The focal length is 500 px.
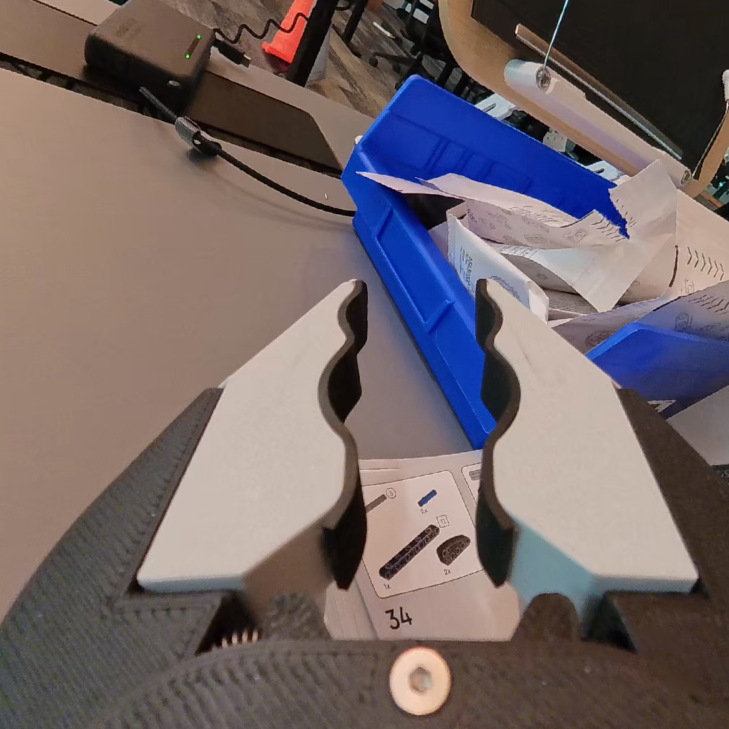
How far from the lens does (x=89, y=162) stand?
0.266m

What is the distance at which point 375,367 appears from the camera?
258 mm

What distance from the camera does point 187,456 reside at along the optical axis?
85mm

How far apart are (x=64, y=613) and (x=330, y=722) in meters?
0.036

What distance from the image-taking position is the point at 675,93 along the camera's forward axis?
364 millimetres

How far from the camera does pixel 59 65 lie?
31.5 cm

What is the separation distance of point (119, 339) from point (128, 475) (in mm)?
133

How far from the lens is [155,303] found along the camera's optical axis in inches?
8.74

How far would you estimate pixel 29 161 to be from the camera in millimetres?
245

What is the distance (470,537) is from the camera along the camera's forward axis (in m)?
0.203

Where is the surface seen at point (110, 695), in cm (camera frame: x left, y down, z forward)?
(2.5, 3.4, 5.8)

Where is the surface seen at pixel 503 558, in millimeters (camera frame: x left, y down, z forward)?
(-21, 28, 73)

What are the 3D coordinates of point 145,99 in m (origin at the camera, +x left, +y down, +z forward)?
(0.135, -0.171, 0.336)

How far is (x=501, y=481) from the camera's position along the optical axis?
0.075 meters
